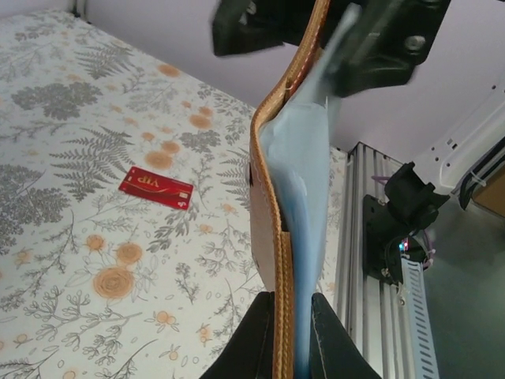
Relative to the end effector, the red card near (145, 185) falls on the left.
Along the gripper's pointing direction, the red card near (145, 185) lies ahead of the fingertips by 0.363 metres.
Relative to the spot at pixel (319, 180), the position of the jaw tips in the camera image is lower.
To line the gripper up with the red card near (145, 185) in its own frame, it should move 0.204 metres left and 0.127 metres down.
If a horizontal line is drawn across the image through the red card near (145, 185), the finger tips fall below it.
